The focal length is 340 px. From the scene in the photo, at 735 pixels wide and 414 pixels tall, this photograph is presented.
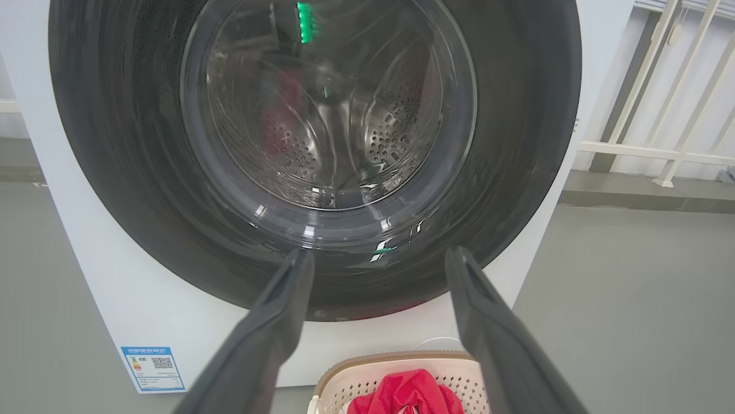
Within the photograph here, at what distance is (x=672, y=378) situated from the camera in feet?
2.092

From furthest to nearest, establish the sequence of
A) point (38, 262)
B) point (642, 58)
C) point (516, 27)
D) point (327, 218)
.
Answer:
point (642, 58)
point (38, 262)
point (327, 218)
point (516, 27)

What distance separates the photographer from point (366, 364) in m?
0.471

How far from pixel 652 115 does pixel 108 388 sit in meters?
1.808

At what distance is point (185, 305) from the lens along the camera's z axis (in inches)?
17.54

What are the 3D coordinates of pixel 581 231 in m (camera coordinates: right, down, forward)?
(0.752, 0.086, 1.145)

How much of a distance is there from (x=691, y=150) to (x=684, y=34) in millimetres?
485

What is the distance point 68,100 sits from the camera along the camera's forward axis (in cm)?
27.5

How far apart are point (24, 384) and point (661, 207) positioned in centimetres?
192.6

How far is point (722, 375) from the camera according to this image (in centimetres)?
64.6

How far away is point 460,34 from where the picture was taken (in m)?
0.300

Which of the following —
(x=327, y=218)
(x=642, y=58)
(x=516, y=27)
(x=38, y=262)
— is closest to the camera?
(x=516, y=27)

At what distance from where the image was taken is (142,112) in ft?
1.011

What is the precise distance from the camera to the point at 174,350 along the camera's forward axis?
48.7cm

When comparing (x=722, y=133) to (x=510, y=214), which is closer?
(x=510, y=214)

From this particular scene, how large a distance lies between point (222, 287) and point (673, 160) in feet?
5.530

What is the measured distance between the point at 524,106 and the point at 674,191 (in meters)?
1.443

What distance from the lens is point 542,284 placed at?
87.7 centimetres

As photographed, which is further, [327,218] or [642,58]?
[642,58]

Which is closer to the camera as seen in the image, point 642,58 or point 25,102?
point 25,102

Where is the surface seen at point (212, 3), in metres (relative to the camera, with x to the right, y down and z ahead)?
(-0.134, -0.177, 0.286)

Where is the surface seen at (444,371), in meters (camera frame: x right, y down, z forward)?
(0.115, 0.244, 0.492)

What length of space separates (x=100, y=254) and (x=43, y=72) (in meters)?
0.205
